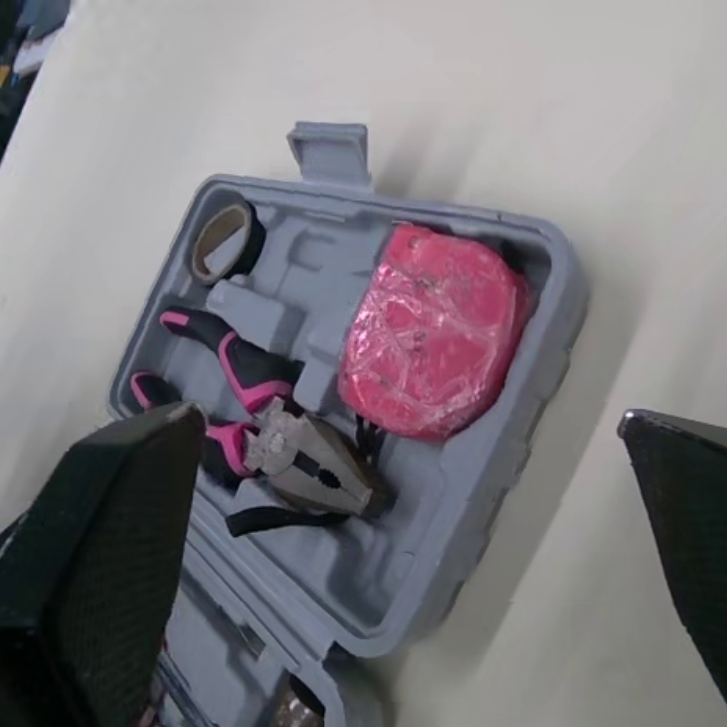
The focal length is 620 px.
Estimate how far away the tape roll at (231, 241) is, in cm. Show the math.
Real span: about 3.8 cm
Edges: (204, 283), (253, 209)
Span in the image = sqrt((253 - 204)^2 + (283 - 209)^2) = 89 px
Distance from the camera = focal length * real span / span in the image = 620 * 3.8 / 89 = 26.5 cm
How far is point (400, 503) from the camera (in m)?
0.170
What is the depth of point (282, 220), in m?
0.238
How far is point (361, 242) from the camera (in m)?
0.207
